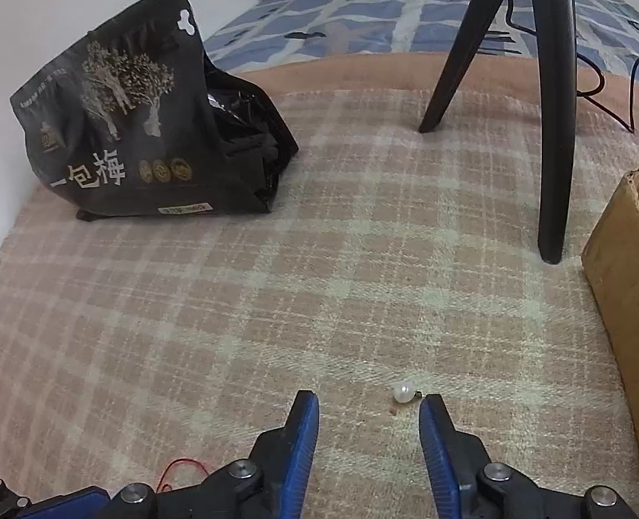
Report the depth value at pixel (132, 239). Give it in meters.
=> 0.256
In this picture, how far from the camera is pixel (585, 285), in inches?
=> 5.7
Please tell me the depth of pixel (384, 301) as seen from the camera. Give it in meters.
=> 0.169
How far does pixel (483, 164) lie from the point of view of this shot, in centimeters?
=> 21.0
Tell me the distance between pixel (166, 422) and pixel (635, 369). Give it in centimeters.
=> 21.5
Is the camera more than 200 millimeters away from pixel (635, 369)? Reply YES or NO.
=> NO
